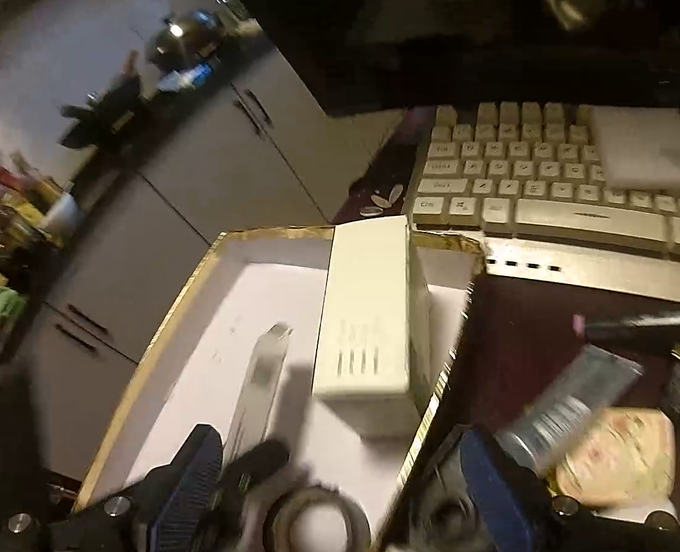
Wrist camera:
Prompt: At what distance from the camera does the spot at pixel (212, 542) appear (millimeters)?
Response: 108

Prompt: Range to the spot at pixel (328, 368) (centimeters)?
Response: 16.2

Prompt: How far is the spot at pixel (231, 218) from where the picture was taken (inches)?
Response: 42.0

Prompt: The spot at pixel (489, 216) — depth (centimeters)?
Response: 23.8

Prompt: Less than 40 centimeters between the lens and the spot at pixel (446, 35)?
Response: yes

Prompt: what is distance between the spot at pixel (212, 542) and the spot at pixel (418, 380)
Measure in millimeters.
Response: 113

